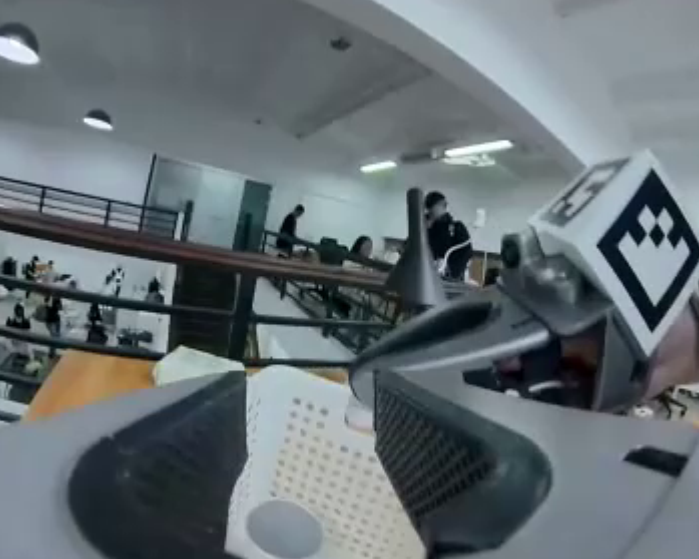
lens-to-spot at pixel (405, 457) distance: 8.7 cm
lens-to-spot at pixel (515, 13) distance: 151.1 cm
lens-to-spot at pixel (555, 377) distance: 14.0 cm
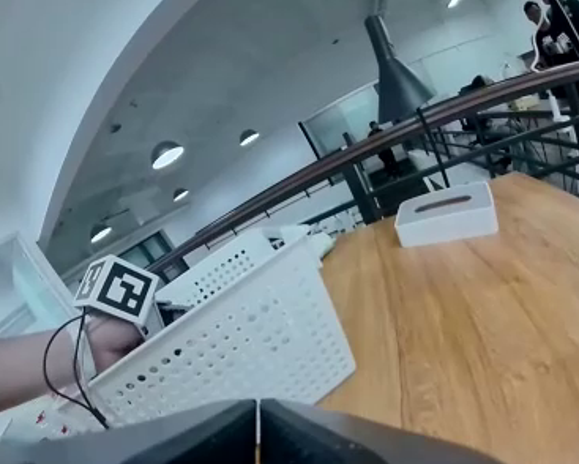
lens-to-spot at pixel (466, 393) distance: 19.0 cm
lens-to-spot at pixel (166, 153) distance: 297.0 cm
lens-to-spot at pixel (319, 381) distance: 26.4 cm
